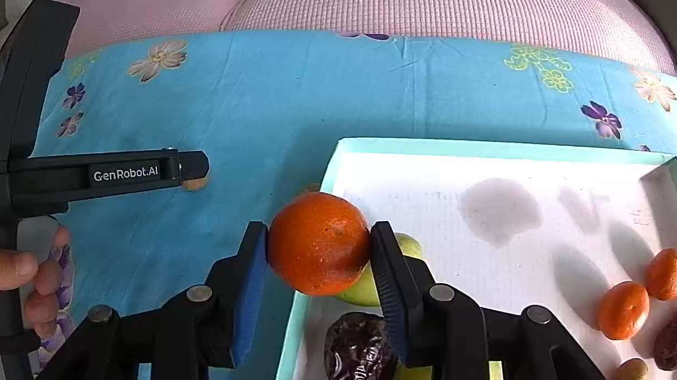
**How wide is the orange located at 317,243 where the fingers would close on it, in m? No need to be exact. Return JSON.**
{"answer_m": 0.04}

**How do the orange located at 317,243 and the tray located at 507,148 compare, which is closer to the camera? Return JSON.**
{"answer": "orange"}

